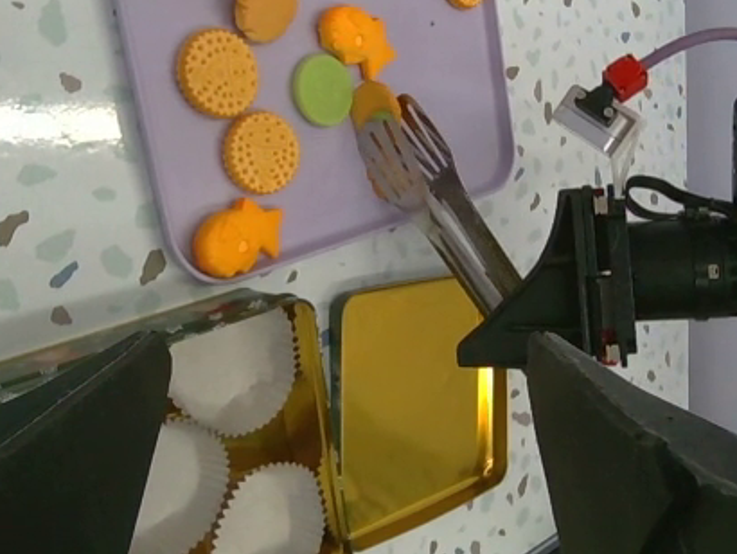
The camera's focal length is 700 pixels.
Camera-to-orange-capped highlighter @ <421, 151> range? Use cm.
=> Not found
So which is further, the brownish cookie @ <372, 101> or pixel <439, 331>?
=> Pixel <439, 331>
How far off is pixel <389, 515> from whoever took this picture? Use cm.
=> 50.5 cm
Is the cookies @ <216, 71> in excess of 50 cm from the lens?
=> No
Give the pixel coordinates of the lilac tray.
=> <453, 53>
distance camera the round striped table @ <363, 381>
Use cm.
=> Not in this picture
